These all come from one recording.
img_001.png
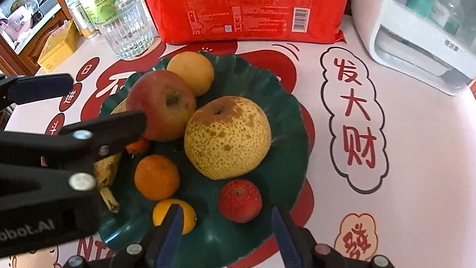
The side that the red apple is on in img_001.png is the left.
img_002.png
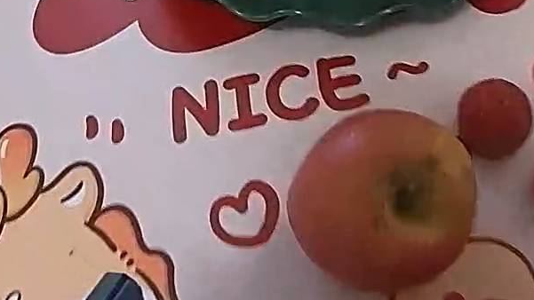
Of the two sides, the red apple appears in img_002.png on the right.
